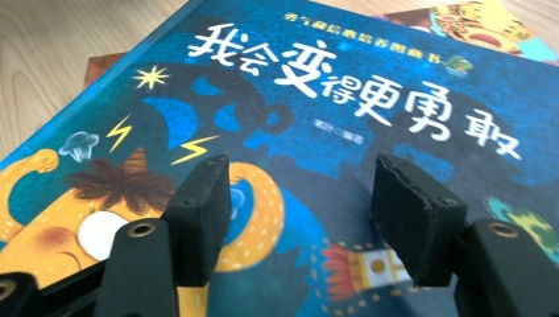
The distance between the lens and pixel 65,140 is 5.0 inches.
In terms of distance to the camera, between pixel 52,161 and pixel 208,38 the larger belongs to pixel 208,38.
Pixel 63,208 has a depth from the camera of 4.4 inches.
The range from the camera to pixel 117,204 is 4.4 inches.
